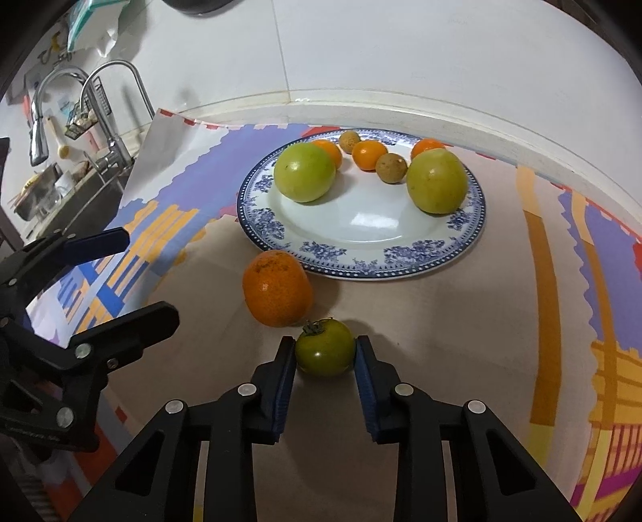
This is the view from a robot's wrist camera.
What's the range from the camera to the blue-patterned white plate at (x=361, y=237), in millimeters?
173 mm

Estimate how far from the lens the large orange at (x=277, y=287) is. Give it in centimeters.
11.5 cm

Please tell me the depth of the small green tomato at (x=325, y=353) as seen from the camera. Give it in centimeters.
10.0 cm

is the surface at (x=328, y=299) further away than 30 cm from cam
No

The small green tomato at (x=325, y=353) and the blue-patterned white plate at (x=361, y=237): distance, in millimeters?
98 mm

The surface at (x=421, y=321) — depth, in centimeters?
13.4 cm

